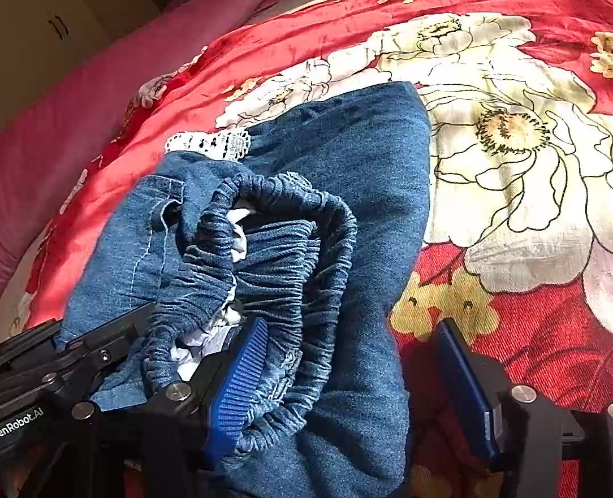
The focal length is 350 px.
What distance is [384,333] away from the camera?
107 millimetres

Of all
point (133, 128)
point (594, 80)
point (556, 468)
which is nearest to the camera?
point (556, 468)

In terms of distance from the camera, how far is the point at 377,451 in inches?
3.25

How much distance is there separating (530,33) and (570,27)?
1.58 inches

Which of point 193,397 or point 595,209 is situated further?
point 595,209

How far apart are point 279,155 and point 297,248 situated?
0.243 feet

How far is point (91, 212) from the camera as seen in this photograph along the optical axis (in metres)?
0.36

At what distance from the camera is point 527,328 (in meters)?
0.10

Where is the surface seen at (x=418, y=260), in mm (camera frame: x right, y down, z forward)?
(44, 5, 134)

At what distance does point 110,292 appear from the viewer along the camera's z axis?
0.482 ft

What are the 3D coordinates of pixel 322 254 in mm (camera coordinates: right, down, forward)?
(6, 2, 124)

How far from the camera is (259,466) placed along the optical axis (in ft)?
0.31

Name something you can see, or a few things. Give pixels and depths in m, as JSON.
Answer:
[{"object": "red floral bedspread", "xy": [607, 183], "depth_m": 0.106}, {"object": "folded blue denim pants", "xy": [331, 216], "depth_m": 0.128}]

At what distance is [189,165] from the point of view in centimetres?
18.2

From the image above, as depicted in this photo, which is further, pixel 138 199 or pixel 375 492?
pixel 138 199

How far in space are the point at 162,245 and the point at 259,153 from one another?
3.01 inches

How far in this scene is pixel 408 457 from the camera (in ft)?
0.31

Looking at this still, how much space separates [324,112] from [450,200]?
0.08 m
